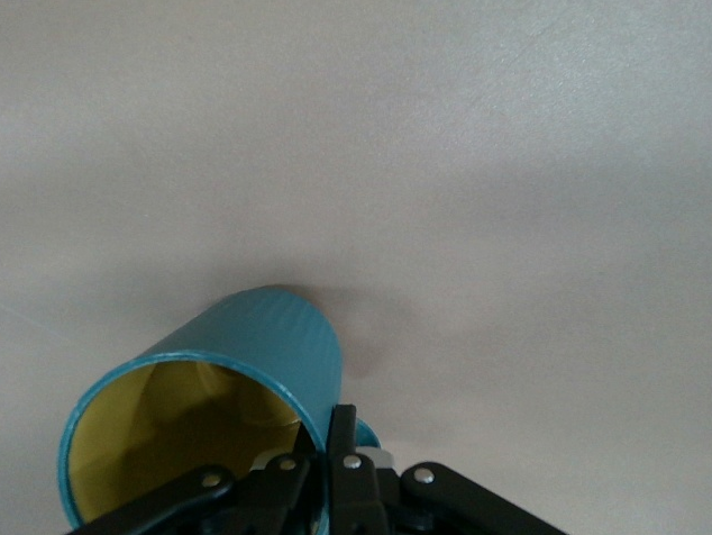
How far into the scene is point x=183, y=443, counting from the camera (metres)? 0.184
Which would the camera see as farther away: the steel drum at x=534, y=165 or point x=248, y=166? Can't see any steel drum.
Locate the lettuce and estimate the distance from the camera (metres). No lettuce in this image.
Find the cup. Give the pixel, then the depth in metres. x=262, y=347, 0.141 m
